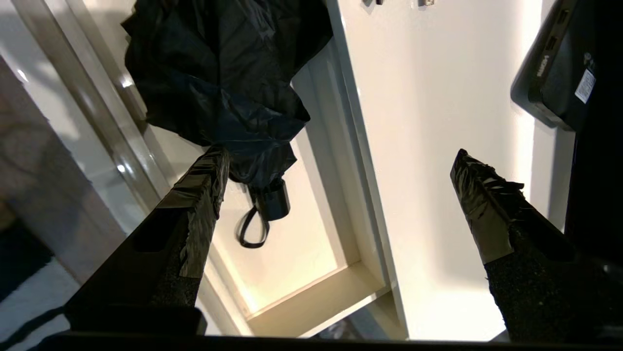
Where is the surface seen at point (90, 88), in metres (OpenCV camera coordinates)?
(-0.156, -0.061, 0.216)

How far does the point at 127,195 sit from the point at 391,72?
212 mm

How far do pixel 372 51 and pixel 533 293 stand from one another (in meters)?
0.191

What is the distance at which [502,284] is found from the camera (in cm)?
9.3

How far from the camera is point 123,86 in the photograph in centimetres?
27.6

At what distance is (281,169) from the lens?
32.6cm

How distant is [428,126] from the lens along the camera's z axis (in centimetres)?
27.2

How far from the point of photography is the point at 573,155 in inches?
15.48

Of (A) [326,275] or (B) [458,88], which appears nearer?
(B) [458,88]

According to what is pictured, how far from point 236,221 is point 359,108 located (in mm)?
219

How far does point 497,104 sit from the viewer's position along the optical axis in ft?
0.982

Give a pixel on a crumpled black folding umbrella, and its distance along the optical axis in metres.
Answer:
[219, 73], 0.231 metres

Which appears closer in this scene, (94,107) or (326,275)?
(94,107)

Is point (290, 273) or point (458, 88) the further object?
point (290, 273)

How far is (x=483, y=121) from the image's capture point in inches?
11.77

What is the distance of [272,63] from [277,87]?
1.9cm

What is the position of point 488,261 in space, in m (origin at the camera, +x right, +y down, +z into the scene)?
(0.057, 0.027, 0.101)

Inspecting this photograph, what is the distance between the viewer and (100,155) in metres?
0.202
